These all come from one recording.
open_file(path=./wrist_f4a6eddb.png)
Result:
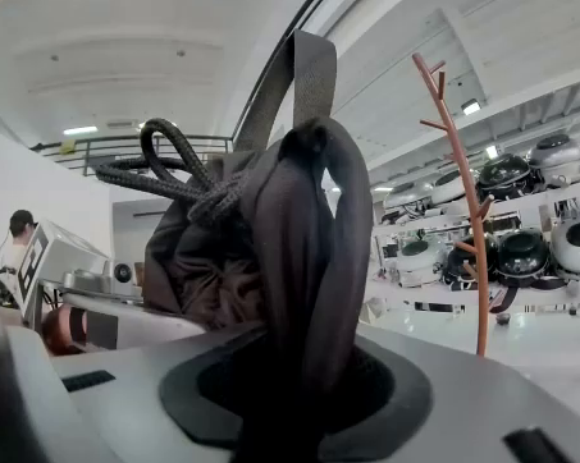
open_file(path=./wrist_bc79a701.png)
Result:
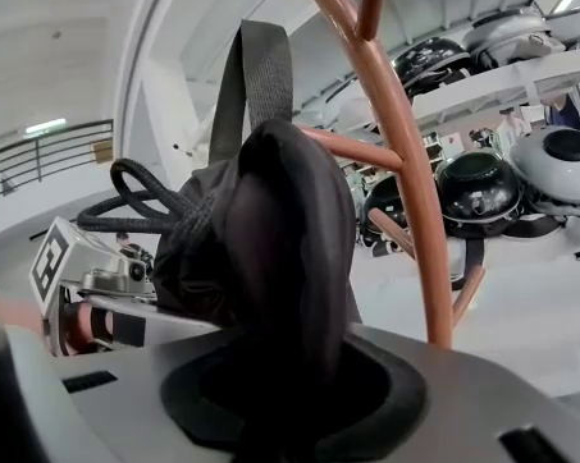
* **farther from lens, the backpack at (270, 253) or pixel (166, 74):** Pixel (166, 74)
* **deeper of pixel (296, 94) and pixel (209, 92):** Pixel (209, 92)
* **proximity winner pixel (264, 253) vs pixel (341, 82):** Pixel (264, 253)
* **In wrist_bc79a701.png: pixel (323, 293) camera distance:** 72 millimeters
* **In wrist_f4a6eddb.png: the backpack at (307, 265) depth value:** 84 millimeters
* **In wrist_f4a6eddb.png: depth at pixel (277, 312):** 88 millimeters
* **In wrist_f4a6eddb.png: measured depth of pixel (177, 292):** 117 millimeters
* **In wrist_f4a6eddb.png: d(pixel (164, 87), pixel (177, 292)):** 5605 millimeters
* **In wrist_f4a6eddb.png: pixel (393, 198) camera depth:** 1190 millimeters
